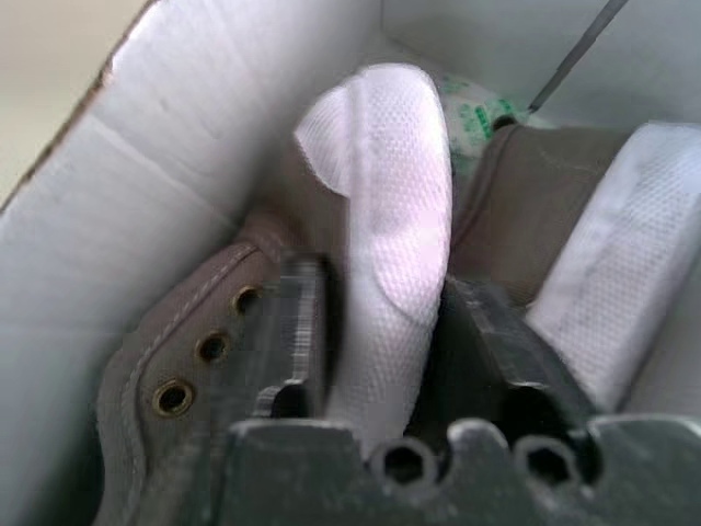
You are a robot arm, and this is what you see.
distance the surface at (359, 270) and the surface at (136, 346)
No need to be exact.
6 centimetres
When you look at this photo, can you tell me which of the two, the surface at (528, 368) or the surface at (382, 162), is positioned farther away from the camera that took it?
the surface at (382, 162)
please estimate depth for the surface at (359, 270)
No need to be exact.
8 centimetres
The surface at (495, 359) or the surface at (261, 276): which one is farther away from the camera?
the surface at (261, 276)
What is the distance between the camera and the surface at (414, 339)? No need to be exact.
8 centimetres
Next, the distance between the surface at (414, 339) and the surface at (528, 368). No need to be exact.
2 centimetres
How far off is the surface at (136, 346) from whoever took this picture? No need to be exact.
10 centimetres
